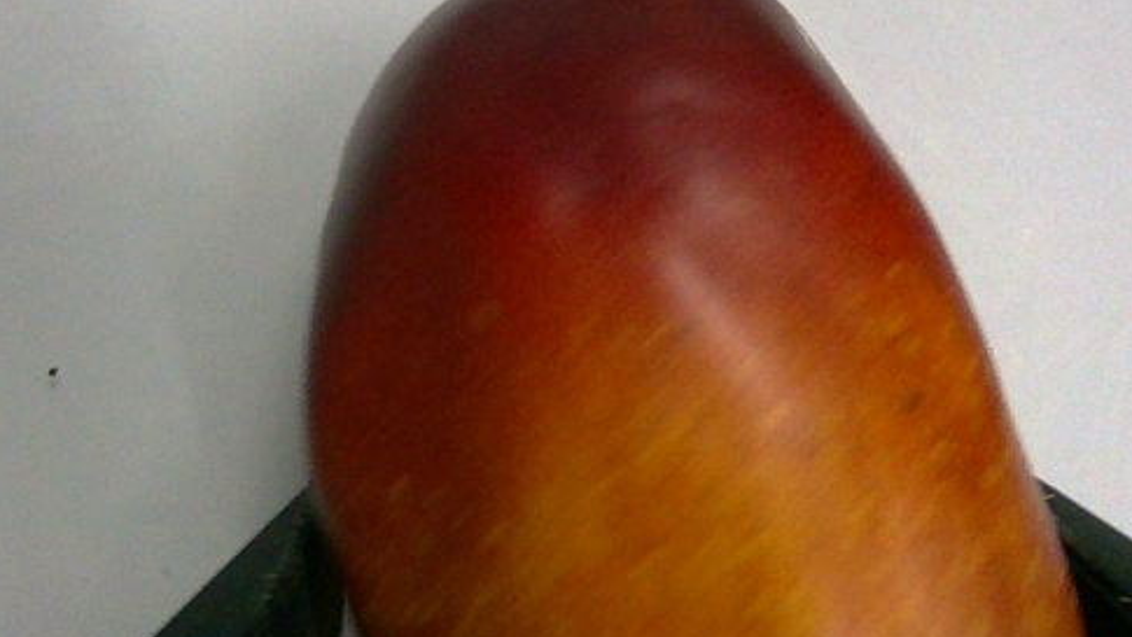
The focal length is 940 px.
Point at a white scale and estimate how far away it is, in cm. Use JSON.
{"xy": [66, 50], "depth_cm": 12.0}
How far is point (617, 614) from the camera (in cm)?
6.2
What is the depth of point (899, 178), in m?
0.076
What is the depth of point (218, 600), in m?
0.074
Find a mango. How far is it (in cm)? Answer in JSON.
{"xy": [671, 444], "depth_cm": 6.2}
